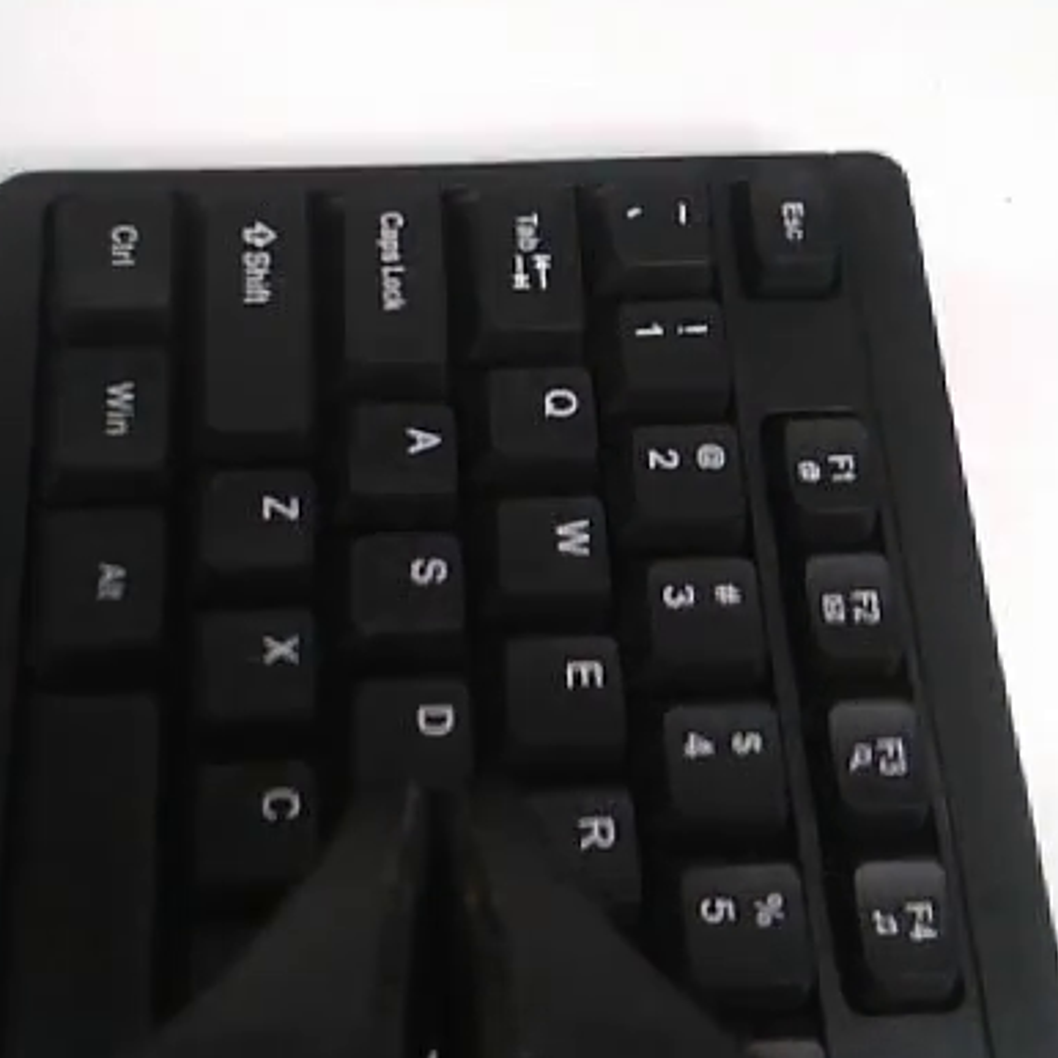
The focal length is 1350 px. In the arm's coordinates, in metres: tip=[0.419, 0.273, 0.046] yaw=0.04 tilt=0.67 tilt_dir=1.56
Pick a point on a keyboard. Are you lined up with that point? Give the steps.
Keyboard: at (330, 483)
Spot straight below the gripper: (401, 964)
Gap right in the picture ≈ -0.012 m
Gap up in the picture ≈ 0.060 m
Picture right, in the arm's axes = (cos(yaw), sin(yaw)) = (cos(0.04), sin(0.04)) = (0.999, 0.040)
Picture up, in the arm's axes = (-sin(yaw), cos(yaw)) = (-0.040, 0.999)
Move = gap right * picture right + gap up * picture up = -0.012 * (0.999, 0.040) + 0.060 * (-0.040, 0.999) = (-0.014, 0.059) m
Target = tip + move = (0.419, 0.273) + (-0.014, 0.059) = (0.405, 0.332) m
Length of the move = sqrt((-0.014)^2 + 0.059^2) = 0.061 m
Lined up (within 0.02 m)? 0.061 >= 0.02, so no
